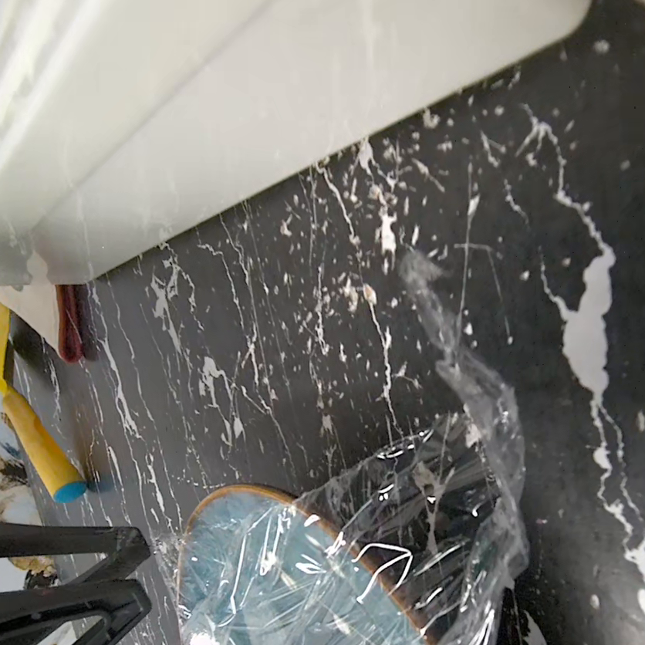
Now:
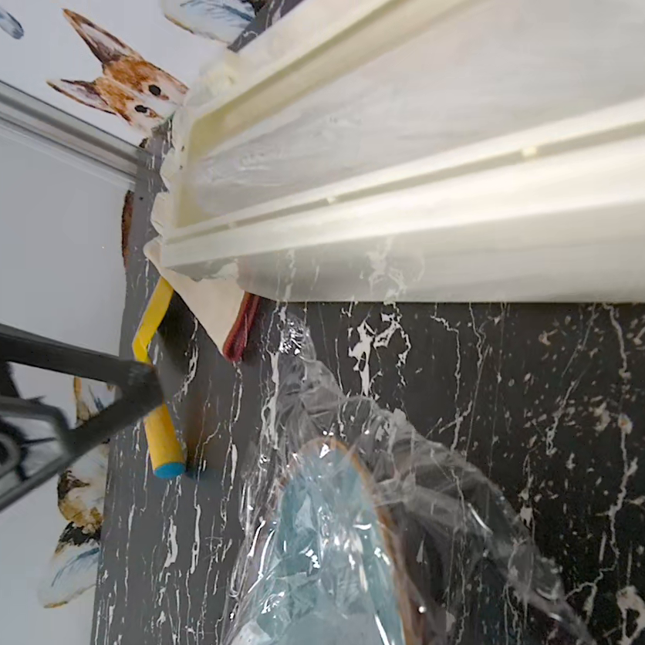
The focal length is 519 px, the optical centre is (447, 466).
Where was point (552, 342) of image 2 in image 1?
[292, 231]
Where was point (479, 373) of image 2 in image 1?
[250, 291]
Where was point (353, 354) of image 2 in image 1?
[157, 314]
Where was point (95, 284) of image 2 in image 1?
out of view
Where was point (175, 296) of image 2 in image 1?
[12, 315]
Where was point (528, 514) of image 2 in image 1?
[329, 422]
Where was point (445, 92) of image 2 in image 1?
out of view
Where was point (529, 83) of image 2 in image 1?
out of view
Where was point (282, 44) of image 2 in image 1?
out of view
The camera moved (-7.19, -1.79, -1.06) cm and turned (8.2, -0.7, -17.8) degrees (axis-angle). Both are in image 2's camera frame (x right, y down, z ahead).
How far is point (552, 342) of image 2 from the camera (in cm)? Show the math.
In image 1: (292, 231)
Lens distortion: small, but non-square pixels can throw off triangulation
Estimated depth: about 20.6 cm
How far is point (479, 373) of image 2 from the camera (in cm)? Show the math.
In image 1: (250, 291)
Lens distortion: small, but non-square pixels can throw off triangulation
Estimated depth: about 23.1 cm
